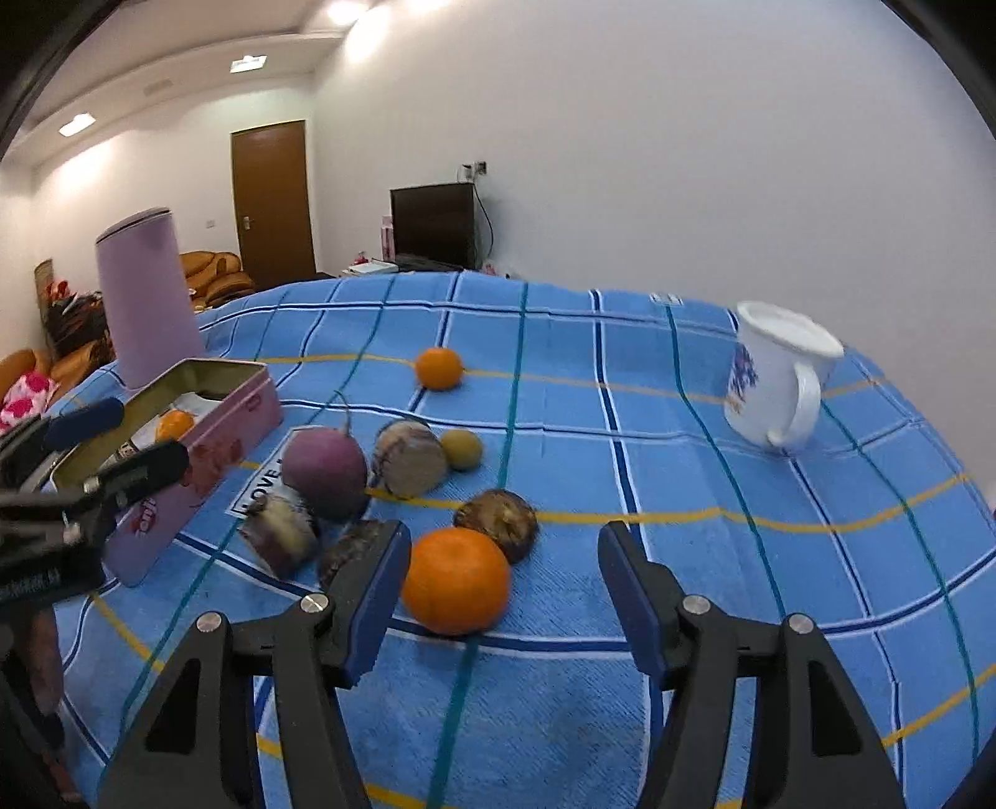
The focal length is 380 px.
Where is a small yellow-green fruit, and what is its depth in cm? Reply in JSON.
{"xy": [462, 448], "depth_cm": 23.1}
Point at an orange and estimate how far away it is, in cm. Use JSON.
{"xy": [456, 579], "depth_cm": 13.6}
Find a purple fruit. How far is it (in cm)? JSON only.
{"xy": [324, 464], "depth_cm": 18.3}
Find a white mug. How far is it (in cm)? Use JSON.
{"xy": [779, 374], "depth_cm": 22.3}
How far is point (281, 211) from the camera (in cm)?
322.9
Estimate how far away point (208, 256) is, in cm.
263.4
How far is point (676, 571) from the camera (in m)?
0.167
